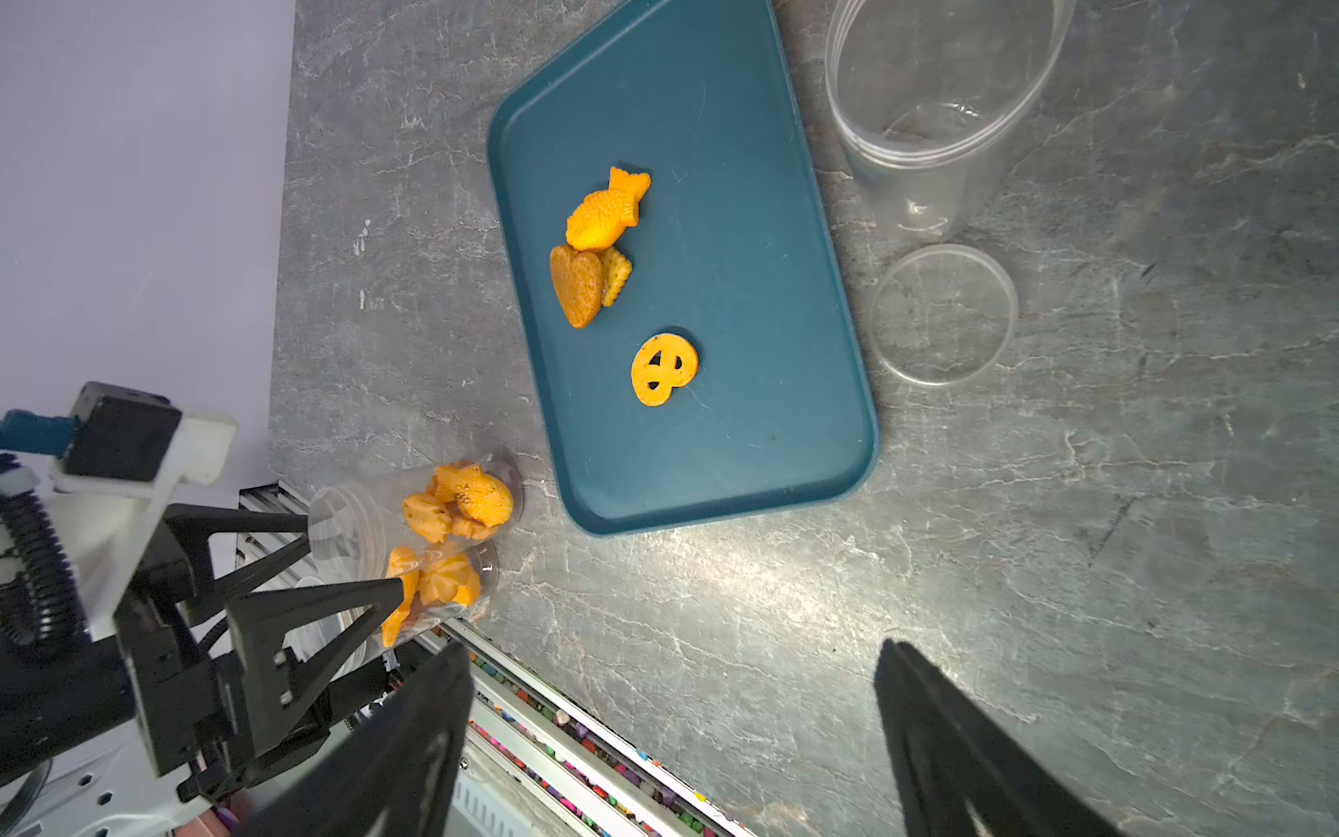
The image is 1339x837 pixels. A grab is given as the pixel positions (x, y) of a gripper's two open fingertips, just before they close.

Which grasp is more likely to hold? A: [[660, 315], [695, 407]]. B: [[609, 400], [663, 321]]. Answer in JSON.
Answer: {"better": "A", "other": "slips"}

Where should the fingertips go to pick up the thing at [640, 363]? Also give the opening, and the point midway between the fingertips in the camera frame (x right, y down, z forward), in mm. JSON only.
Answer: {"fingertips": [[644, 329], [690, 407]], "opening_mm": 59, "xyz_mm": [-4, -24, 308]}

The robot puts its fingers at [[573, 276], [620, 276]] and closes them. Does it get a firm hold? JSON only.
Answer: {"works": false, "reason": "too_narrow"}

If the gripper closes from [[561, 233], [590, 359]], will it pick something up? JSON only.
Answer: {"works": true}

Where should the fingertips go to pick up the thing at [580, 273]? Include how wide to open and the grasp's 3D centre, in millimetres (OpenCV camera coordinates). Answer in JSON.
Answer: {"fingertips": [[559, 319], [641, 291]], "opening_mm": 70, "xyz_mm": [-51, -65, 323]}

